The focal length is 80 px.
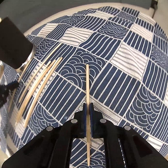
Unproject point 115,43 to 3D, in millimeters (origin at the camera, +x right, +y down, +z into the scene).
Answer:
(72, -96, 156)

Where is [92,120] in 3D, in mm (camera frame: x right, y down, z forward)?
(10, 41, 82)

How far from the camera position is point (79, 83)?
14.5 centimetres

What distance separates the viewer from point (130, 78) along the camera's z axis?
0.130 m

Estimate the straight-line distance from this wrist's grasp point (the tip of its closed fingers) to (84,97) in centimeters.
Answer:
2.0

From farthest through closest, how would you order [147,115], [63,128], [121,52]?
[121,52], [147,115], [63,128]

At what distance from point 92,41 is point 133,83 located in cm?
13.1

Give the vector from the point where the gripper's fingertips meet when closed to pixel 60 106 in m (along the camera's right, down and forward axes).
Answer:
(-0.050, 0.003, 0.012)

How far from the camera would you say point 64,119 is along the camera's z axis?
0.432ft

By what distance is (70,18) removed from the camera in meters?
0.223

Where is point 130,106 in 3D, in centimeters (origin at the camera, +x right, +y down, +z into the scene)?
(8.1, 3.9, 11.6)

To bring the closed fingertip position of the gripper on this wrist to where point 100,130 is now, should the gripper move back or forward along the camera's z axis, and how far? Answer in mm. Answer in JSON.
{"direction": "back", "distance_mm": 59}

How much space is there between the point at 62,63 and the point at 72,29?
129 millimetres

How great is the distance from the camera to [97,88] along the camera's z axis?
5.37 inches

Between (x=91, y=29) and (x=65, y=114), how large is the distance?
0.218m

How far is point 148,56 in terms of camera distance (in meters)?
0.134

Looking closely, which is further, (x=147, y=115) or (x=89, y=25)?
(x=89, y=25)

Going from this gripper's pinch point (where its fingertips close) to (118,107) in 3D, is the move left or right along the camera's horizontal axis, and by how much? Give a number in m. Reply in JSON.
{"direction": "right", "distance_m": 0.053}

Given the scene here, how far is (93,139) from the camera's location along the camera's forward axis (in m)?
0.112

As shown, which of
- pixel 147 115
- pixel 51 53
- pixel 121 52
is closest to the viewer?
pixel 147 115

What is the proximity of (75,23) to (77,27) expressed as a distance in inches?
1.14

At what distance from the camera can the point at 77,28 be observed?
19.5 centimetres

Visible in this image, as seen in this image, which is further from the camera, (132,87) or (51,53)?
(51,53)

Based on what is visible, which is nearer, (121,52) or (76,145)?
(76,145)

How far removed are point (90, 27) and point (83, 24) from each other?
28mm

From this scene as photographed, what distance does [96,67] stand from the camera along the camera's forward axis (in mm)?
147

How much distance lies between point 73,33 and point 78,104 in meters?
0.185
